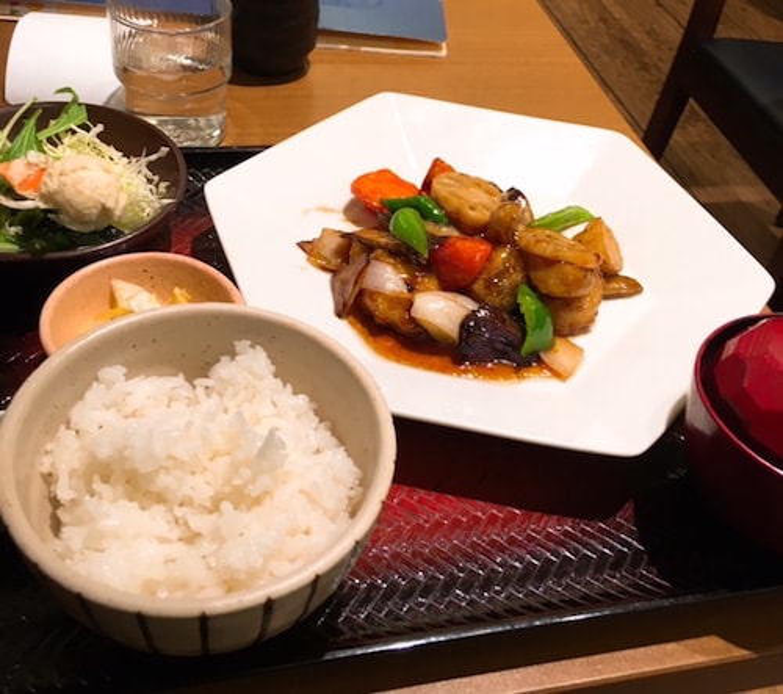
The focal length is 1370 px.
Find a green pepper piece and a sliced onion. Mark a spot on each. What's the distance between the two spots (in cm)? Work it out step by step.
Green pepper piece: at (534, 321), depth ≈ 56.4 cm
Sliced onion: at (442, 314), depth ≈ 56.1 cm
Gap in the image plane ≈ 3.8 cm
Depth gap = 56.4 - 56.1 = 0.3 cm
Total distance = √(gap in the image plane² + depth gap²) = √(3.8² + 0.3²) = 3.8 cm
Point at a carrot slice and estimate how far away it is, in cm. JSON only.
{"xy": [381, 188], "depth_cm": 61.8}
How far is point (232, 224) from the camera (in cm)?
57.9
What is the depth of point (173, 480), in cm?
44.3
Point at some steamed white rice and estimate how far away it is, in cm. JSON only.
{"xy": [198, 480], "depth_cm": 44.5}
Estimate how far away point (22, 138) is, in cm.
58.2
